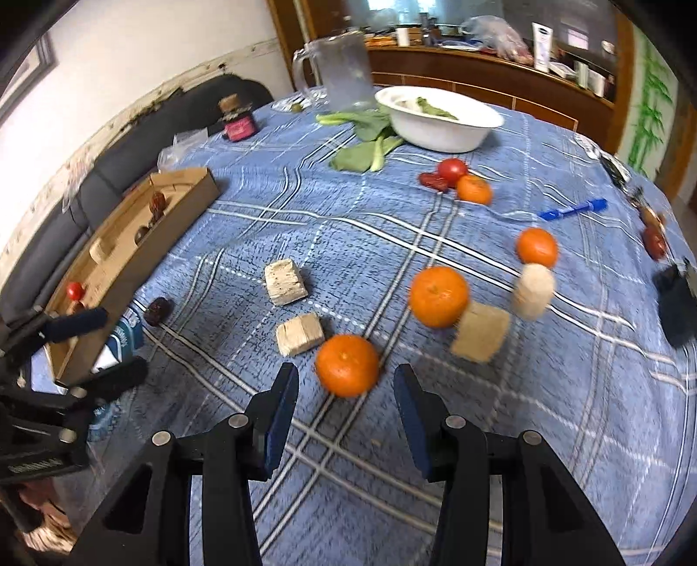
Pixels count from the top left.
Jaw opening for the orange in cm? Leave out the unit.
3.4

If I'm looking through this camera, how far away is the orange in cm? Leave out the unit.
12.8

